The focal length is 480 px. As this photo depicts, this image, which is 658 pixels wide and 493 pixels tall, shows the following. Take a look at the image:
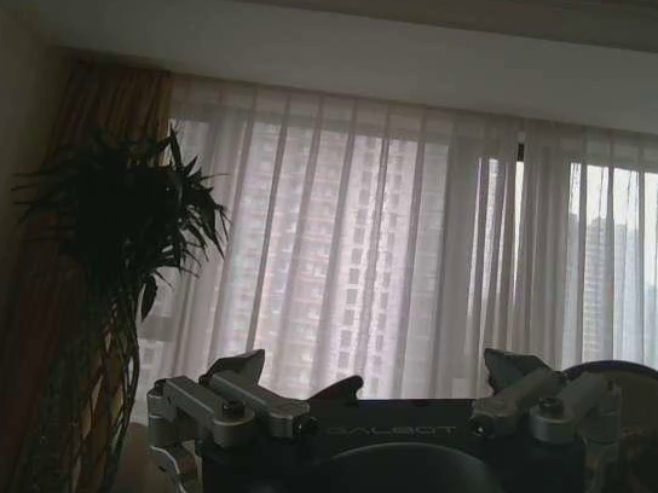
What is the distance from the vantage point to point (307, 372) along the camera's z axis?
241.2 centimetres

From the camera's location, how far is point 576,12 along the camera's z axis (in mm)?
1769

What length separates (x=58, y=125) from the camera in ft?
8.201

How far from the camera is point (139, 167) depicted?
1714 millimetres

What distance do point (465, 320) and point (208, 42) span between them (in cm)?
183.5

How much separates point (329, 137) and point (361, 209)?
44.7 cm

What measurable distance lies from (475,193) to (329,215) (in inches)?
31.85

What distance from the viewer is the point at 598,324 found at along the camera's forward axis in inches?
96.53

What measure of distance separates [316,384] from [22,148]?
1.803 m

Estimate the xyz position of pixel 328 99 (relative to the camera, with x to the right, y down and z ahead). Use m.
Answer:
(0.001, -0.825, 2.685)

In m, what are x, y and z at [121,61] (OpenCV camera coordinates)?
(-1.073, -0.965, 2.525)

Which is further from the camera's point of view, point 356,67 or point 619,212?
point 619,212

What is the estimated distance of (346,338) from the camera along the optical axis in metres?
2.440

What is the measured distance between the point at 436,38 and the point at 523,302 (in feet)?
4.617

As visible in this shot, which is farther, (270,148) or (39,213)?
(270,148)

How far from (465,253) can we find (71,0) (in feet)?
6.979

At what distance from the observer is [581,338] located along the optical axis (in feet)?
8.005

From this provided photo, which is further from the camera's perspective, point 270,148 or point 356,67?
point 270,148

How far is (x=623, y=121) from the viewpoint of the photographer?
236.3cm

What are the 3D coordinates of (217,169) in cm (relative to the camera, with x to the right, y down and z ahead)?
(-59.4, -41.2, 259.0)

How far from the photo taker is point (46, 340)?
228.5 cm
